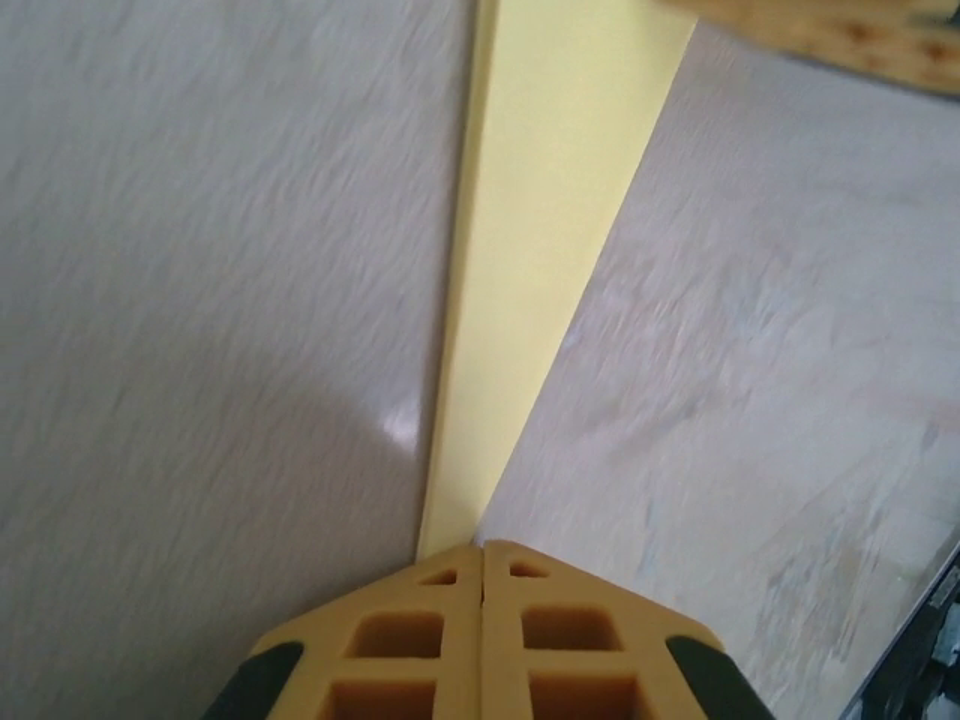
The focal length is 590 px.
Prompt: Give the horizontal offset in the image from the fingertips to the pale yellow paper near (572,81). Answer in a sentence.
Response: The lateral offset of the pale yellow paper near (572,81) from the gripper fingertips is 1.3 centimeters to the right.

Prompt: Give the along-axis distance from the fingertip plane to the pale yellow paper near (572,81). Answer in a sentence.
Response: The approach-axis offset between the TCP and the pale yellow paper near (572,81) is 2.1 centimeters.

